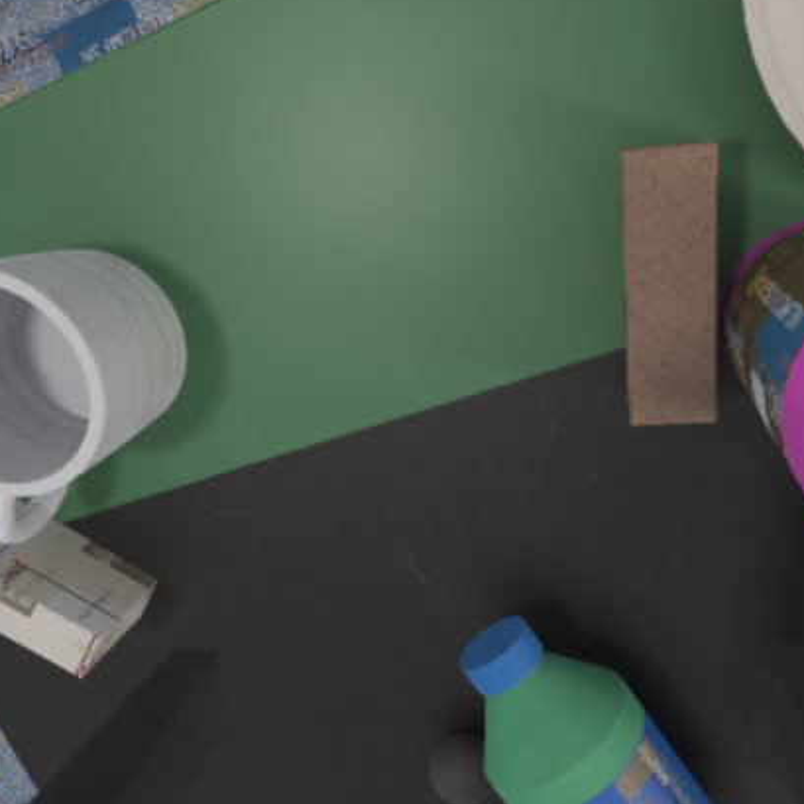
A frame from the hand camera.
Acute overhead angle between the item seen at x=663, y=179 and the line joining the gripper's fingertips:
85°
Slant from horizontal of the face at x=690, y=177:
0°
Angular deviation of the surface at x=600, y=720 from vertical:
28°
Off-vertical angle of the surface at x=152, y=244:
90°
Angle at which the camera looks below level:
69°
